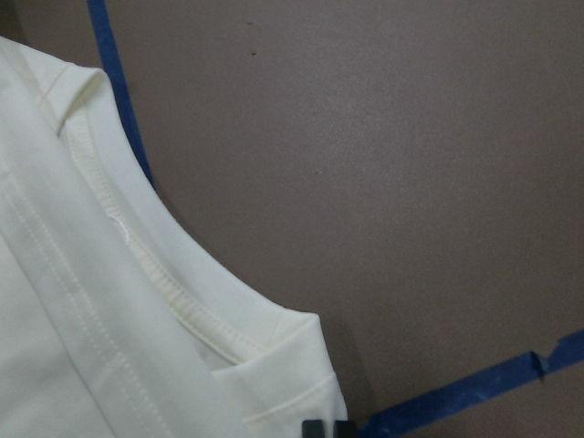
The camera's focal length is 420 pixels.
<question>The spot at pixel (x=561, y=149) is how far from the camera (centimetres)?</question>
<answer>~19.2 cm</answer>
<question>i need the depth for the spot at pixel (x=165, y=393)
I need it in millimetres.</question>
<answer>~158 mm</answer>
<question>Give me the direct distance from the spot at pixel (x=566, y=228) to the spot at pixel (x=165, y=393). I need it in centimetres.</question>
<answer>~17.6 cm</answer>
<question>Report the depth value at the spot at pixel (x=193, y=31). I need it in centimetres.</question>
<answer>~23.5 cm</answer>
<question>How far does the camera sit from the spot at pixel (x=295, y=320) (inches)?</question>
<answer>~6.8 in</answer>
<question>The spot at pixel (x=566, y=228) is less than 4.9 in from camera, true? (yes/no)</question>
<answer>no</answer>
